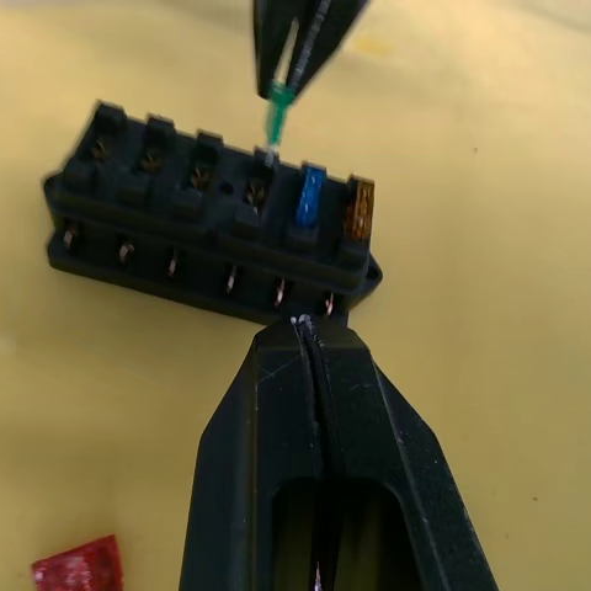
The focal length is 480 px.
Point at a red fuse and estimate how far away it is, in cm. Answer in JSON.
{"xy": [78, 570], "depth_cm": 10.8}
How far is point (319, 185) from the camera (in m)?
0.139
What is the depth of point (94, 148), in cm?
14.1
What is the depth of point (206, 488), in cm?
6.0
